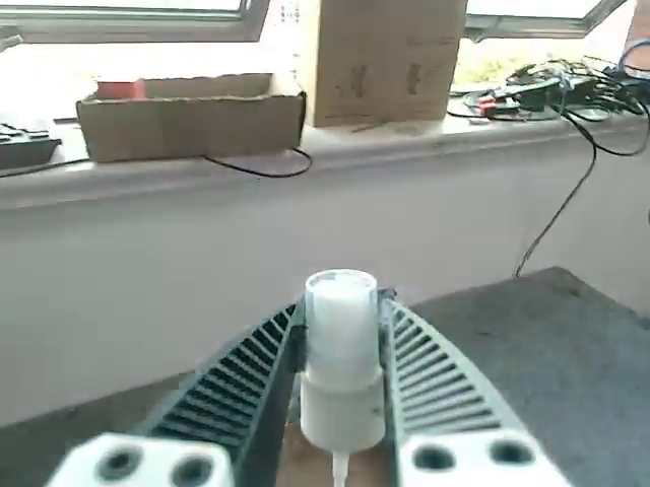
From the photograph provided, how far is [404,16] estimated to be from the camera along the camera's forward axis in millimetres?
515

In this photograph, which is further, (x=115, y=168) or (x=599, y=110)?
(x=599, y=110)

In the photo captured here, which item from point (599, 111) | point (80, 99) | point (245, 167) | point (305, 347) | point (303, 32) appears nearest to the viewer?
point (305, 347)

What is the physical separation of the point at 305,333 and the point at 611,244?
0.895 meters

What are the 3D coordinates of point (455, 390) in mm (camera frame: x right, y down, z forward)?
(27, 30, 94)

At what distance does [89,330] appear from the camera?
47.1 cm

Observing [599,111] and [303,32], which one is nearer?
[303,32]

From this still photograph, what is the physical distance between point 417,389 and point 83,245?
1.383 feet

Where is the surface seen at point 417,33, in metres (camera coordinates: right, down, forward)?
(0.107, -0.241, 0.531)

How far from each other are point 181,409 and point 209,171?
358 millimetres

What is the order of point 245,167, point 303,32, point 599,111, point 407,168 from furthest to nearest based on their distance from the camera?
point 599,111, point 407,168, point 303,32, point 245,167

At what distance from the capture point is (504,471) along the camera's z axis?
2.76 inches

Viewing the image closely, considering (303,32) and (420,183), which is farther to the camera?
(420,183)

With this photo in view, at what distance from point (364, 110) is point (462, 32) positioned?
0.152 m

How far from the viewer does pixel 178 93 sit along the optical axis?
47.7cm

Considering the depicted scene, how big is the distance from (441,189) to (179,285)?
35.5 cm

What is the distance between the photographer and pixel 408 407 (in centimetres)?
9.2

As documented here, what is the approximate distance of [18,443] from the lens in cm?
45.1

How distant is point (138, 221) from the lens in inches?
17.75

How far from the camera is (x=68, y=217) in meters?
0.420

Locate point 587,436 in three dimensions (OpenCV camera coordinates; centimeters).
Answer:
(27.5, 20.3, 48.1)

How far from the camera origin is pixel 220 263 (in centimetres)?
51.0

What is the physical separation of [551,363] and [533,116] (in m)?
0.336
